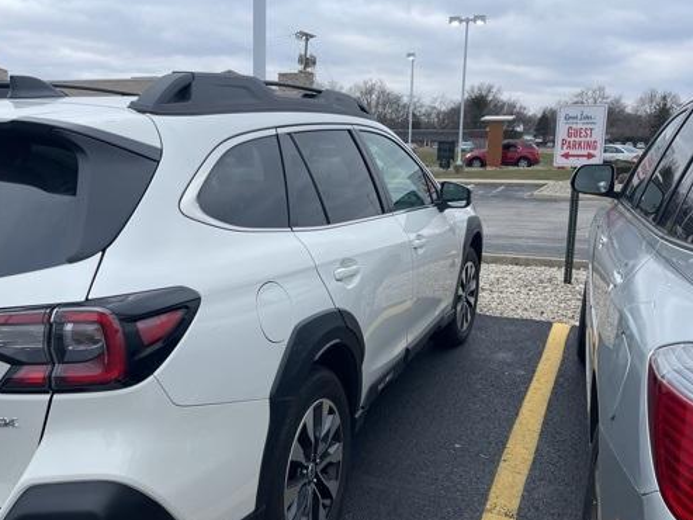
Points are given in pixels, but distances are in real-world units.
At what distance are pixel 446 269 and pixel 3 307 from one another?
315cm

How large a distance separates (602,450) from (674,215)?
91 centimetres

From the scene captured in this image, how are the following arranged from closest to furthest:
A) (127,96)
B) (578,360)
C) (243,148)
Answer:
(243,148), (127,96), (578,360)

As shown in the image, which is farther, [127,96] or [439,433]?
[439,433]

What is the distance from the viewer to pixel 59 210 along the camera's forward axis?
1866 millimetres

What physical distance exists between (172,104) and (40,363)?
1.02 metres

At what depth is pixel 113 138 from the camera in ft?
6.50

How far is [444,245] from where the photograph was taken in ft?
14.4

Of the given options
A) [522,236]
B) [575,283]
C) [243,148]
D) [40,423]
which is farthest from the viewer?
[522,236]

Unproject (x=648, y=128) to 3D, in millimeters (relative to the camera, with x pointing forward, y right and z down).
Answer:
(76674, 32237, -14003)

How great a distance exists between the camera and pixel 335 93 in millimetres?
3879

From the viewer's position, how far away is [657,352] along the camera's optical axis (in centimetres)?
156

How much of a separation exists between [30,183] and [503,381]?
11.8ft

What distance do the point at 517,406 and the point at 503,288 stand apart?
10.6ft

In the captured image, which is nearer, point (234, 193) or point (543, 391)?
point (234, 193)

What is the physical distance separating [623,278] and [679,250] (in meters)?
0.43

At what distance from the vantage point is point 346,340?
108 inches

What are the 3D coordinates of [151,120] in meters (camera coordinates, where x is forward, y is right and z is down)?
(2.19, -0.61, -0.44)

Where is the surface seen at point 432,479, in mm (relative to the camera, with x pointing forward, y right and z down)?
(3420, 419, 1077)

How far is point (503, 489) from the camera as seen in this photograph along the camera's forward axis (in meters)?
3.33

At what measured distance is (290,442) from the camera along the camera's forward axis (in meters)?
2.33

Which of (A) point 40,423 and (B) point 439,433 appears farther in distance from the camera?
(B) point 439,433

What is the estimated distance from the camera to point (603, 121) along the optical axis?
8402mm
